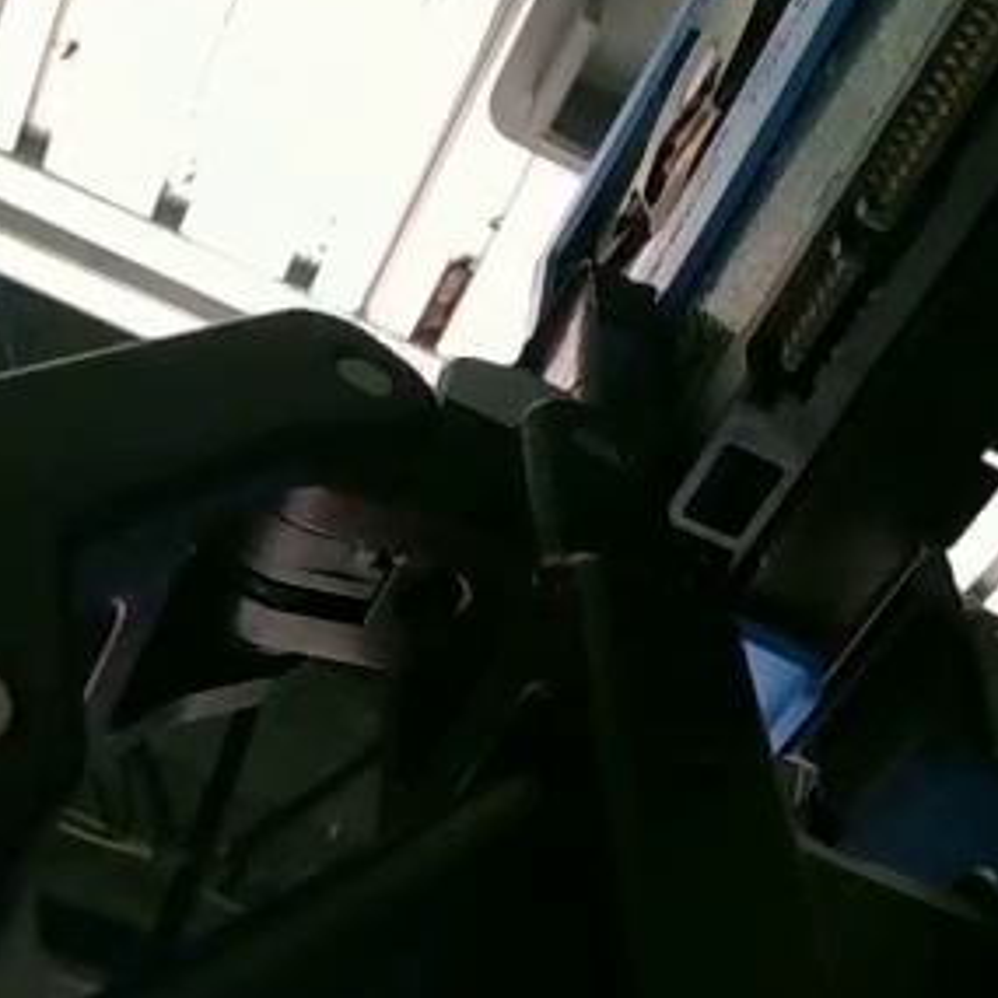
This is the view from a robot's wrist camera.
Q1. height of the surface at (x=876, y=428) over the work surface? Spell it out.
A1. twenty-eight centimetres

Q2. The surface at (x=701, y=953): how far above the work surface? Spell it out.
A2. thirty-three centimetres

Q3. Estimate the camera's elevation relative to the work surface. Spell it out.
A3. thirty-eight centimetres

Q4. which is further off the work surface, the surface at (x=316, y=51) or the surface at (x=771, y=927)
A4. the surface at (x=771, y=927)

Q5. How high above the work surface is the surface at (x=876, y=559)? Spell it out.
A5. twenty-eight centimetres

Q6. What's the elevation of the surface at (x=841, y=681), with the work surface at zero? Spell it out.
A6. twenty-eight centimetres

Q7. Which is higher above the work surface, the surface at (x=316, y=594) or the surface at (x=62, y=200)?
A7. the surface at (x=316, y=594)

